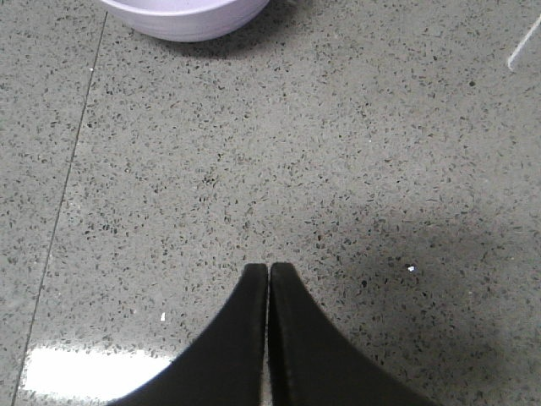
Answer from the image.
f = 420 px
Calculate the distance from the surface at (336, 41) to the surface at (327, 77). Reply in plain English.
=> The segment joining the surface at (336, 41) and the surface at (327, 77) has a length of 1.0 in.
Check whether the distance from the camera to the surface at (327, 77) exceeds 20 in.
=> no
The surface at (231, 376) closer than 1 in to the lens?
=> no
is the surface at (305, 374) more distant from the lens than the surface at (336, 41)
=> no
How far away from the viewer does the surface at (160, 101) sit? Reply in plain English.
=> Looking through the camera, the surface at (160, 101) is about 10.3 in away.
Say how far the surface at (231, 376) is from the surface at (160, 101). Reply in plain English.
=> The distance from the surface at (231, 376) to the surface at (160, 101) is 8.7 in.
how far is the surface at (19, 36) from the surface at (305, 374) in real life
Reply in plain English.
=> The actual distance between the surface at (305, 374) and the surface at (19, 36) is close to 12.0 in.
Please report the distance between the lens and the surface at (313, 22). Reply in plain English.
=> From the look of it, the surface at (313, 22) is 10.8 in from the camera.
